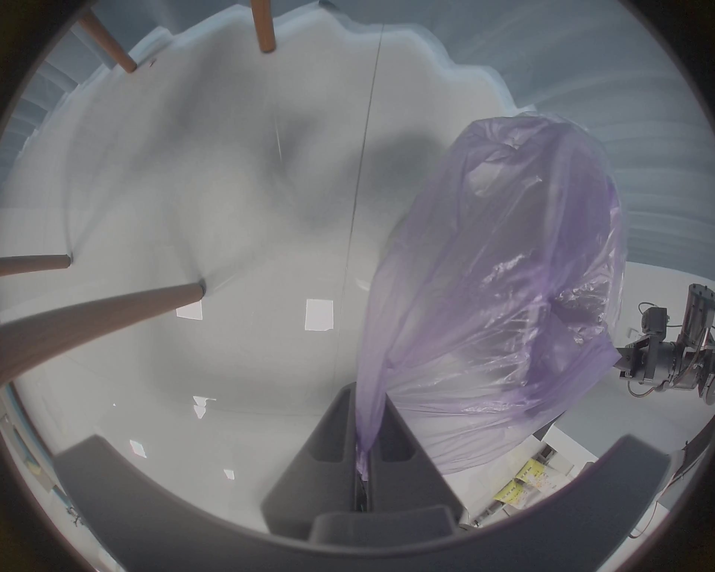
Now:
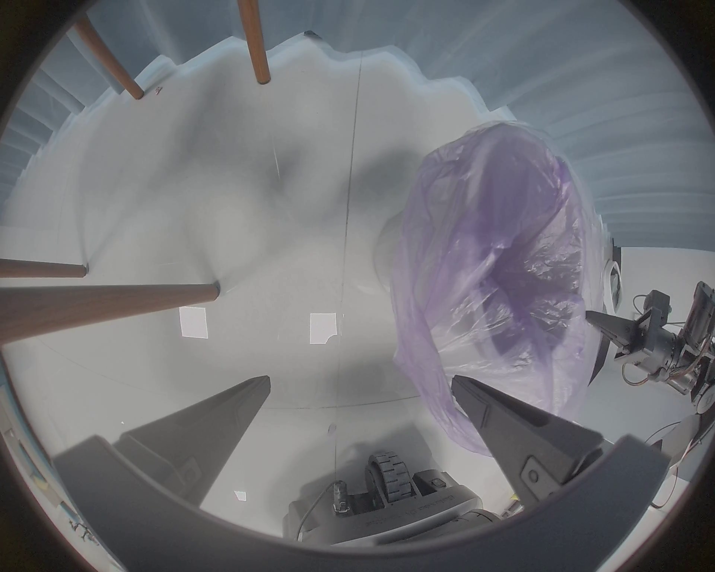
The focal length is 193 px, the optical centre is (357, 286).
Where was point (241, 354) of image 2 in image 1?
[229, 354]
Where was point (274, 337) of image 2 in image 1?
[265, 339]
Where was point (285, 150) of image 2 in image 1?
[288, 126]
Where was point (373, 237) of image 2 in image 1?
[383, 233]
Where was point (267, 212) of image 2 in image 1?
[262, 197]
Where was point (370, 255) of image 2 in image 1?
[378, 253]
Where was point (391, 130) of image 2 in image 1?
[411, 114]
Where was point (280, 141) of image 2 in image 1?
[283, 116]
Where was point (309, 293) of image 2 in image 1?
[306, 292]
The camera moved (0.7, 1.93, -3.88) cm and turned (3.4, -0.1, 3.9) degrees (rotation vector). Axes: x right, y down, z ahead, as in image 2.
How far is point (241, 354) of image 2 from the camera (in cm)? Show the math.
Match in image 1: (229, 354)
Lens distortion: too large to triangulate
Depth ≈ 29.3 cm
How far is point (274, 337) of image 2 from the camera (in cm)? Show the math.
Match in image 1: (265, 339)
Lens distortion: too large to triangulate
Depth ≈ 30.6 cm
